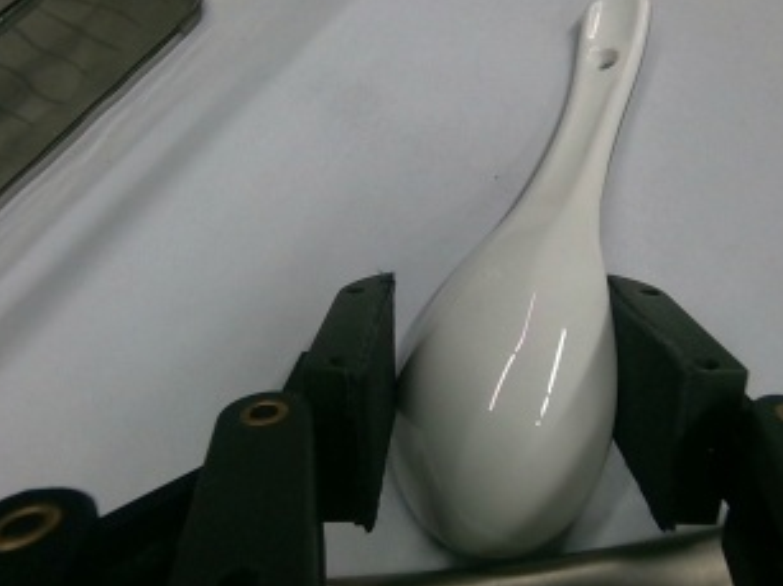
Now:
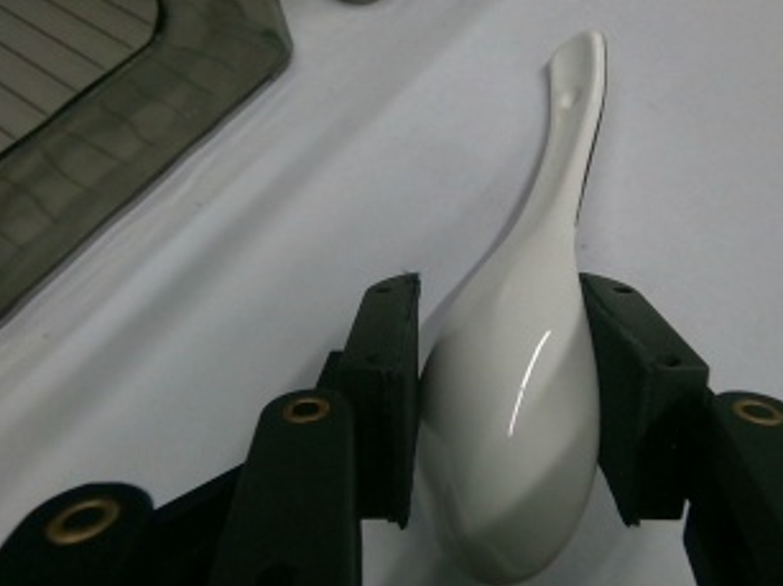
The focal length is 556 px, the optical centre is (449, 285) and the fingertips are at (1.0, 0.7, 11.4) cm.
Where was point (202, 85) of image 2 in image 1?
[108, 39]
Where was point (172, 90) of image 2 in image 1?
[75, 45]
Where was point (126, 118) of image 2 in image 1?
[25, 76]
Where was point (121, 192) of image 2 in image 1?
[26, 154]
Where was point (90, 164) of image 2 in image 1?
out of view
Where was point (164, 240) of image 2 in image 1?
[79, 201]
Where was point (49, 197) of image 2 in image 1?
out of view
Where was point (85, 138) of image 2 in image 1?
out of view
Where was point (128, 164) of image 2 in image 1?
[35, 125]
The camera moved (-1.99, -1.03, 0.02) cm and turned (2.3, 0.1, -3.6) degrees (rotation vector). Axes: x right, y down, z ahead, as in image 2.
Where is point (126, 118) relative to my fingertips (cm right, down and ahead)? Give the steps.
Same point in image 1: (25, 76)
Lens distortion: small
Without the rotation = (25, 76) rotated by (-2.3, -0.1, 3.6) degrees = (43, 75)
Shift in x = 43 - 126 = -83 px
Pixels from centre = 43 - 449 = -406 px
Depth = (focal length × move right - pixels from centre × move ahead) / shift = (556 × (-1.99) - (-406) × 0.02) / (-83) = (-1106.44 - (-8.12)) / (-83) = -1098.32 / (-83) = 13.2 cm
Right of the camera = (x - centre x) × depth / focal length = (126 - 449) × 13.2 / 556 = -7.7 cm
Down from the camera = (y - centre y) × depth / focal length = (118 - 285) × 13.2 / 556 = -4.0 cm
From the fingertips = (right, down, depth) - fingertips = (-7.7, -4.0, 13.2) - (1.0, 0.7, 11.4) = (-8.7, -4.7, 1.8) cm
If I closed now, would that point be between the fingertips? no
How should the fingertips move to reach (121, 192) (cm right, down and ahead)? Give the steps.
Same point in image 1: (26, 154)
Lens distortion: small
Without the rotation = (26, 154) rotated by (-2.3, -0.1, 3.6) degrees = (37, 151)
Shift in x = 37 - 121 = -84 px
Pixels from centre = 37 - 449 = -412 px
Depth = (focal length × move right - pixels from centre × move ahead) / shift = (556 × (-1.99) - (-412) × 0.02) / (-84) = (-1106.44 - (-8.24)) / (-84) = -1098.2 / (-84) = 13.1 cm
Right of the camera = (x - centre x) × depth / focal length = (121 - 449) × 13.1 / 556 = -7.7 cm
Down from the camera = (y - centre y) × depth / focal length = (192 - 285) × 13.1 / 556 = -2.2 cm
From the fingertips = (right, down, depth) - fingertips = (-7.7, -2.2, 13.1) - (1.0, 0.7, 11.4) = (-8.7, -2.9, 1.7) cm
If I closed now, would that point be between the fingertips? no
